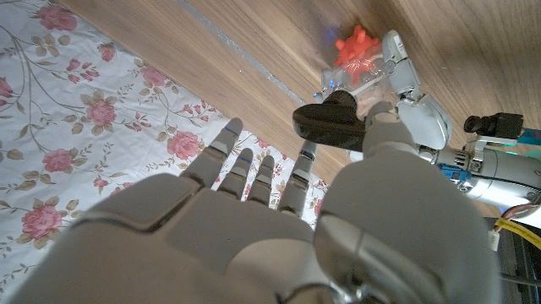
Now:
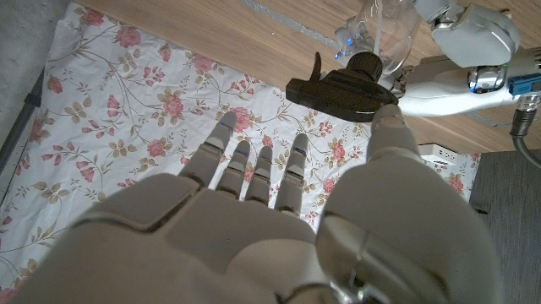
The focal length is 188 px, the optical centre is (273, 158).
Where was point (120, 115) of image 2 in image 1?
[9, 106]
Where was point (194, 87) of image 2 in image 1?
[137, 98]
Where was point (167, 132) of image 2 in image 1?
[83, 142]
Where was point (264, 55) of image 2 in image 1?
[226, 87]
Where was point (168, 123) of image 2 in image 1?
[88, 132]
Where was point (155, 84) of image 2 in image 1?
[81, 82]
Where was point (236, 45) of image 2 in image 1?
[198, 69]
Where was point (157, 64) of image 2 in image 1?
[92, 61]
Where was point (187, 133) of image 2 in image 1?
[113, 148]
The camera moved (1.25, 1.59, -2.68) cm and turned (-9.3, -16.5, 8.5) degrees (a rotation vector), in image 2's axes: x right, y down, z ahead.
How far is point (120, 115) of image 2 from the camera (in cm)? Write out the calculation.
Same point in image 1: (9, 106)
Lens distortion: small
With the camera's turn undone = (9, 106) rotated by (9.3, 16.5, -8.5) degrees = (115, 118)
Parallax in x = 115 − 120 = -5 px, too small to triangulate
Depth by eye ≈ 53.2 cm
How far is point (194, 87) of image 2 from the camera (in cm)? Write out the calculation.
Same point in image 1: (137, 98)
Lens distortion: small
With the camera's turn undone = (137, 98) rotated by (9.3, 16.5, -8.5) degrees = (194, 90)
Parallax in y = 90 − 87 = 3 px, too small to triangulate
Depth by eye ≈ 58.9 cm
